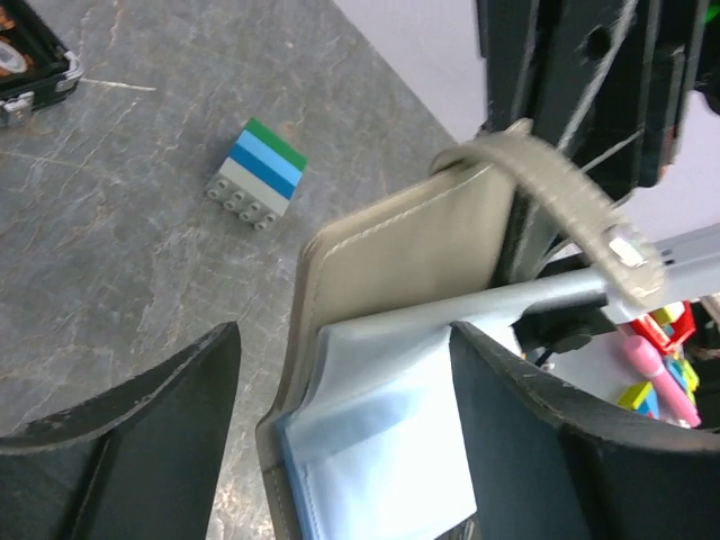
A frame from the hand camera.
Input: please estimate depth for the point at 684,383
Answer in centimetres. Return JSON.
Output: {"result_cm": 87.6}
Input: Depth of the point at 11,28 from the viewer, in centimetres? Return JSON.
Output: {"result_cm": 32.2}
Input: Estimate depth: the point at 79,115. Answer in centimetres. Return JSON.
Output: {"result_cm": 36.0}
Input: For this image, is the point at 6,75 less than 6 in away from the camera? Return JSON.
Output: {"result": false}
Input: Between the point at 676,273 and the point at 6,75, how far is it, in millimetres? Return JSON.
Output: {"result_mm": 532}
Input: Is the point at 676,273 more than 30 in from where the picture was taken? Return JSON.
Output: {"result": false}
